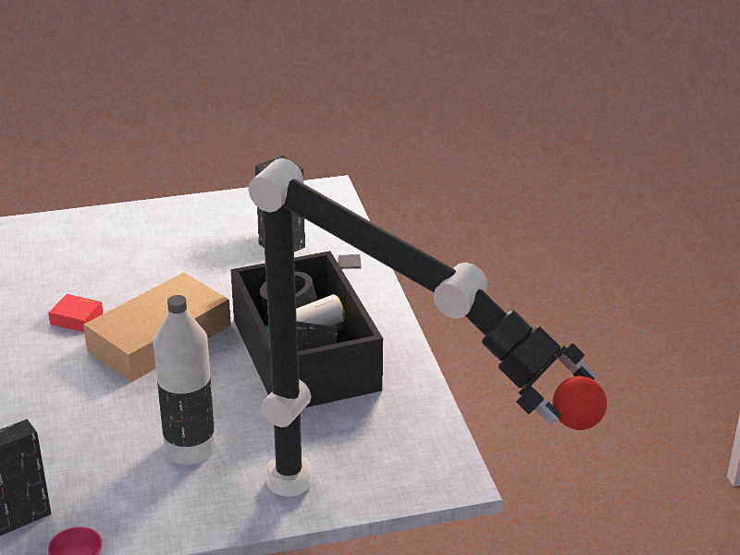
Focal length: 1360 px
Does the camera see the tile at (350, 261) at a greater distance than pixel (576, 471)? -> No
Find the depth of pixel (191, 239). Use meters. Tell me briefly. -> Around 2.91 m.
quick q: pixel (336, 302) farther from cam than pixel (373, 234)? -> Yes
